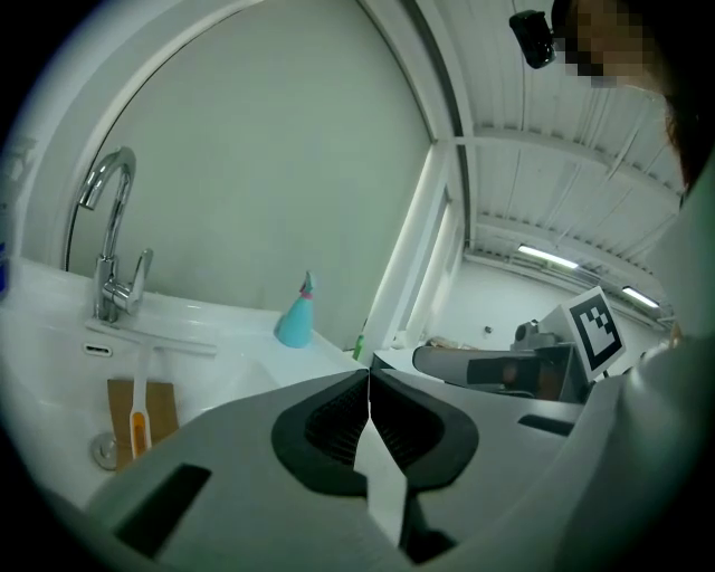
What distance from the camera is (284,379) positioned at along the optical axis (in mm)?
284

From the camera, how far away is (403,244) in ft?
4.319

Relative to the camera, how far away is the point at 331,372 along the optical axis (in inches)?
14.31

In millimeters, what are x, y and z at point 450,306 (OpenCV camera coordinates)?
(2207, 535, 3852)

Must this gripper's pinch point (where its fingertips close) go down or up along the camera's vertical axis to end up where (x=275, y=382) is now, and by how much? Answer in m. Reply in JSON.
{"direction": "down", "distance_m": 0.126}

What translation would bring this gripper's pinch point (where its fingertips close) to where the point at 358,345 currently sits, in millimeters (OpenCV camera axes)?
(-28, 360, 995)

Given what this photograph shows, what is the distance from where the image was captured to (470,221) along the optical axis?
2.651 m

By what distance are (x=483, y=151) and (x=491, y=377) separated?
2.512m

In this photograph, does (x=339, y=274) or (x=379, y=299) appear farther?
(x=379, y=299)

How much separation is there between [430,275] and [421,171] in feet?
4.240

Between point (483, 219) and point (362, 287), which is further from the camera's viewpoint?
point (483, 219)

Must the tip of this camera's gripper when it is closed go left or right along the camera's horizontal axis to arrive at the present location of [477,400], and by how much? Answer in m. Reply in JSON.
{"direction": "right", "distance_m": 0.045}

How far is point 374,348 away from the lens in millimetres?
1276

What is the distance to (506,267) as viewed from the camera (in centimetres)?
322.6

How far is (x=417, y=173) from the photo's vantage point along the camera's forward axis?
1.279 metres

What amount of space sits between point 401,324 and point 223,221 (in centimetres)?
197.0

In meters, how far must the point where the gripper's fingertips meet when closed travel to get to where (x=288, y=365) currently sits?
0.303

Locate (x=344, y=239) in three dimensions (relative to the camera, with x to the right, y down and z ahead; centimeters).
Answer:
(-8.7, -24.3, 88.1)

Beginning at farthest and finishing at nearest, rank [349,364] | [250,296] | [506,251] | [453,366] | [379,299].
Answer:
[506,251] → [379,299] → [250,296] → [349,364] → [453,366]

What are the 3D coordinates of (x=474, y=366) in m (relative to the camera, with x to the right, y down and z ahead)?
(0.082, 0.060, 0.102)

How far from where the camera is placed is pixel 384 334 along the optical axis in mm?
1262

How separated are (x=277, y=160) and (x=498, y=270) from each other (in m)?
4.709

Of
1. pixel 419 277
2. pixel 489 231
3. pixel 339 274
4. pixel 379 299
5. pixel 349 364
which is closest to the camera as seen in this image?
pixel 349 364

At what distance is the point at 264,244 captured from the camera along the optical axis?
1.844ft

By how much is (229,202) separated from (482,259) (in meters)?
4.551

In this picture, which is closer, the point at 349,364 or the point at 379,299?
the point at 349,364

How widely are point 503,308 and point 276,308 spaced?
14.933 ft
